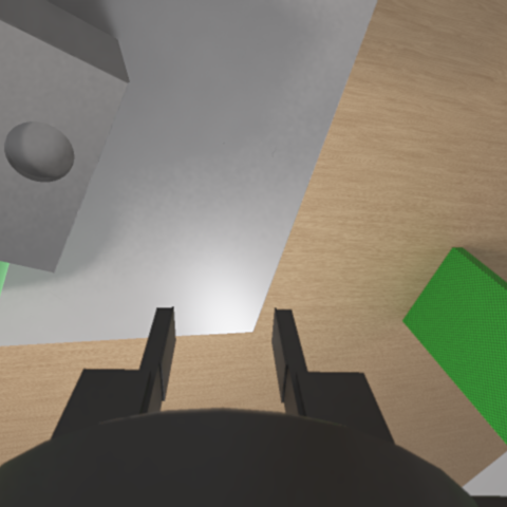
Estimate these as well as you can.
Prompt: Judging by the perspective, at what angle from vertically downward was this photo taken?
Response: Approximately 43°

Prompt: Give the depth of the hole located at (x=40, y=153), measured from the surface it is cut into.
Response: Approximately 0.3 cm

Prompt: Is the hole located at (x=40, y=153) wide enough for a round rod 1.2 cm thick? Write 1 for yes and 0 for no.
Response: 1

